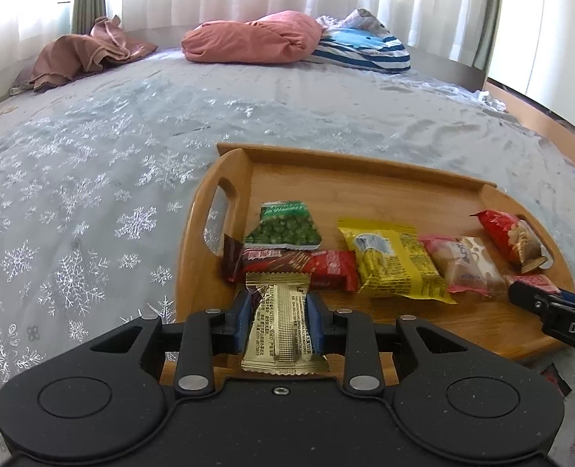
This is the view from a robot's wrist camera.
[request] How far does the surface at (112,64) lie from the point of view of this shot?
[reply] 85.1 cm
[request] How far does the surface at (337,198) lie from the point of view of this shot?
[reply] 27.7 cm
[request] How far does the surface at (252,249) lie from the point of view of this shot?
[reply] 19.0 cm
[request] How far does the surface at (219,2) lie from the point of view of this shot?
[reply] 112.4 cm
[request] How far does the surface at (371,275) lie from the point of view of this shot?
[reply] 18.0 cm
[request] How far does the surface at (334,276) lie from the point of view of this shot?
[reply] 18.2 cm
